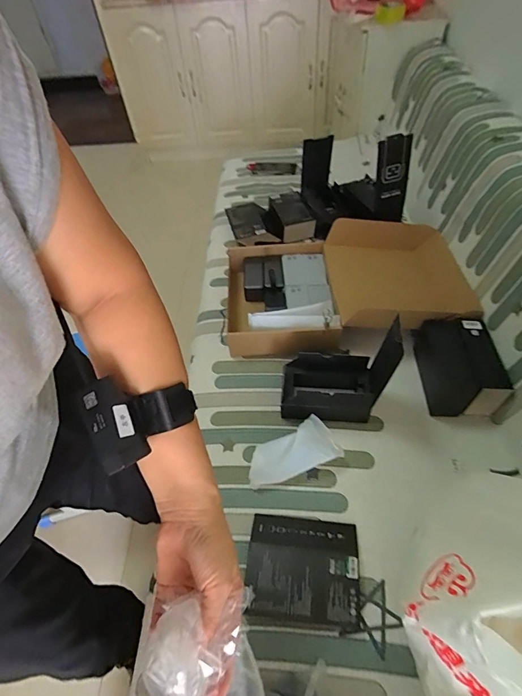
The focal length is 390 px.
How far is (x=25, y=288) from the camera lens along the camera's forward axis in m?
0.235

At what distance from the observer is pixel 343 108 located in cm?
187.7

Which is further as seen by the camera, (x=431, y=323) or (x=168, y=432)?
(x=431, y=323)

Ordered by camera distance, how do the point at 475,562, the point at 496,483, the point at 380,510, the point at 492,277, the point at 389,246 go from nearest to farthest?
the point at 475,562
the point at 496,483
the point at 380,510
the point at 492,277
the point at 389,246

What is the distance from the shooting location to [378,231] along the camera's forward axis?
3.506ft

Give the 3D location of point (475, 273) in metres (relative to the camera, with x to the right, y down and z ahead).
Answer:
(0.521, -0.181, 0.942)

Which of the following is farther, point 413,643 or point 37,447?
point 413,643

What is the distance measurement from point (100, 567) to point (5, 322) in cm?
91.0

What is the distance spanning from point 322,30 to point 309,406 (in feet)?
6.336

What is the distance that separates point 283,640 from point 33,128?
0.698 metres

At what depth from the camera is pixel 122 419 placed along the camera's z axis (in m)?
0.296

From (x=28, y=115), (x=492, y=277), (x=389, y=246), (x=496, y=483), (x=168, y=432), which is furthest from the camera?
(x=389, y=246)

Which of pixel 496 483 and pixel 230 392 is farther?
pixel 230 392

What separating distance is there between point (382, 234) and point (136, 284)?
2.998ft

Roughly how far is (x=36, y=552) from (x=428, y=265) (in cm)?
100.6

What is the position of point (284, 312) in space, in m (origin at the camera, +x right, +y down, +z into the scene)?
(0.055, -0.084, 0.912)

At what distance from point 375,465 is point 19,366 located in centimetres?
66.5

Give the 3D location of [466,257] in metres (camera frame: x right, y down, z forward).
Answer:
(0.514, -0.228, 0.973)

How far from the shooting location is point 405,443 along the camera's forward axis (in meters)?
0.780

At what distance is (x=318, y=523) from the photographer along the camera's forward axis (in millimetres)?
686

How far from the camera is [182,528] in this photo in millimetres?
321

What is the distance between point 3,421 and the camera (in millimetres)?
241

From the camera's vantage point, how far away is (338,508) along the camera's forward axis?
0.706 m
